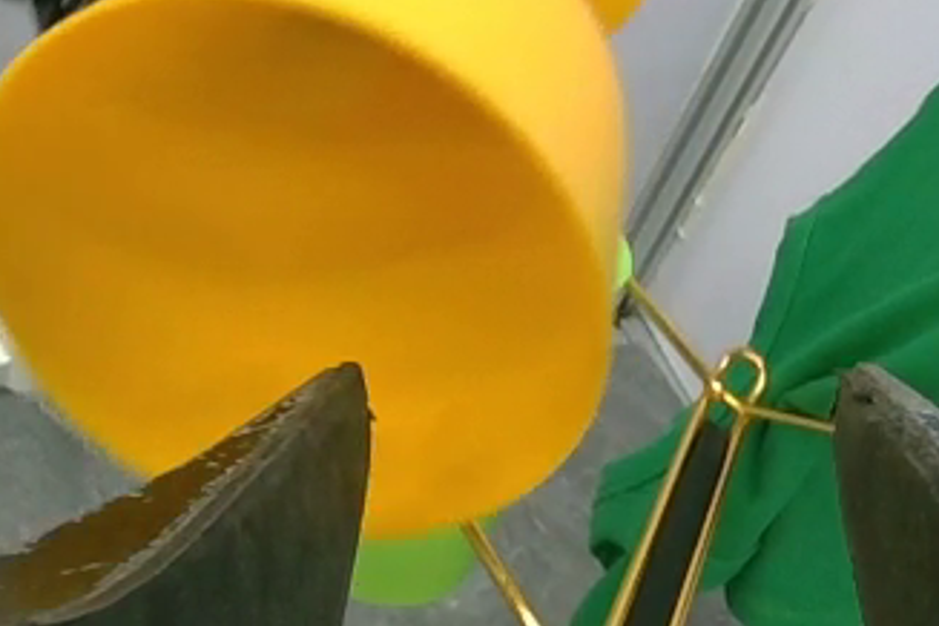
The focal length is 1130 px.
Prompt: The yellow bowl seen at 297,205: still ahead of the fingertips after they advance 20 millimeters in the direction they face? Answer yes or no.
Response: Yes.

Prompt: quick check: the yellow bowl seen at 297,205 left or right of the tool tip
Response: Left.

